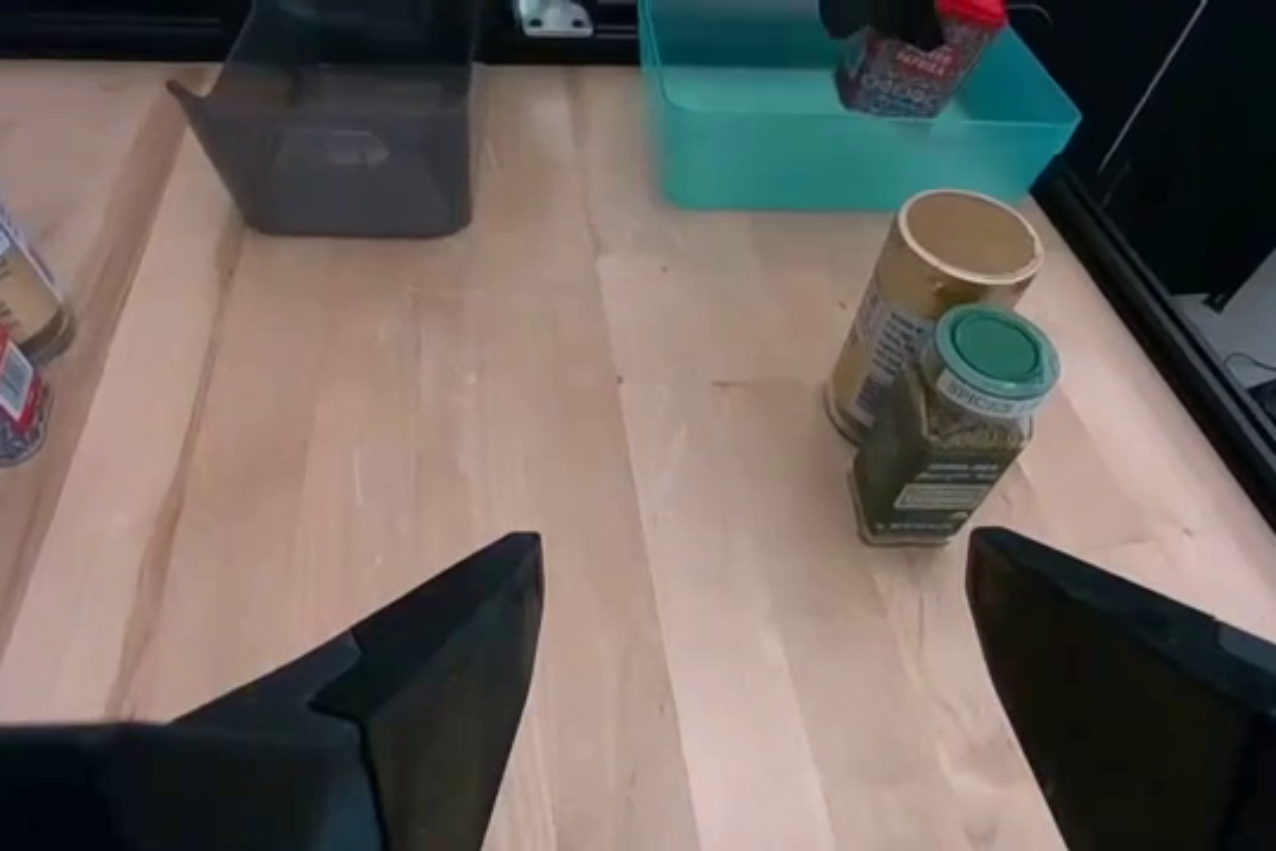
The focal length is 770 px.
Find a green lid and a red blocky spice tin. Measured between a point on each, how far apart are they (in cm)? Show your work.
Green lid: pixel (997, 352), depth ≈ 26.4 cm
Red blocky spice tin: pixel (897, 79), depth ≈ 43.2 cm
Gap across the image ≈ 17.2 cm
Depth gap = 43.2 - 26.4 = 16.8 cm
Total distance = sqrt(gap across the image^2 + depth gap^2) = sqrt(17.2^2 + 16.8^2) = 24.0 cm
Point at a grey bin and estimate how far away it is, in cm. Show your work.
Pixel: (328, 122)
Edges: (188, 118), (468, 118)
Span in pixels = 468 - 188 = 280 px
Physical span ≈ 12.8 cm
Distance from the camera = focal length * physical span / span in pixels = 770 * 12.8 / 280 = 35.2 cm
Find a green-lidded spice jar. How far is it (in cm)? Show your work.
Pixel: (949, 434)
Edges: (891, 388), (1003, 473)
Span in pixels = sqrt((1003 - 891)^2 + (473 - 388)^2) = 141 px
Physical span ≈ 5.1 cm
Distance from the camera = focal length * physical span / span in pixels = 770 * 5.1 / 141 = 27.9 cm
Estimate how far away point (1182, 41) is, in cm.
131.6
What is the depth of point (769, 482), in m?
0.353
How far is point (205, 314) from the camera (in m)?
0.377
